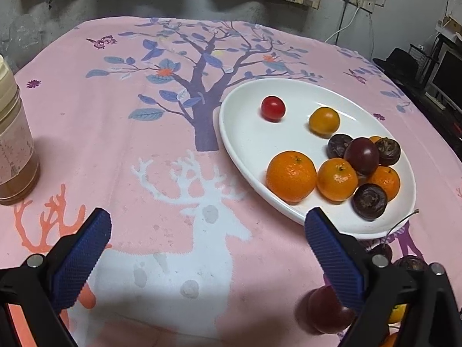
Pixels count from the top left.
<question>So the gripper opens to 0.02 metres. Is the red cherry tomato at pixel <273, 108> too wide for it?</question>
<answer>Yes</answer>
<question>Measured from the camera's view, what's the offset of the white oval plate at pixel <242, 122> from the red cherry tomato at pixel <273, 108> in left/right, up/down and forward/back? Give it in m.</question>
<answer>0.040 metres to the left / 0.018 metres down / 0.008 metres back</answer>
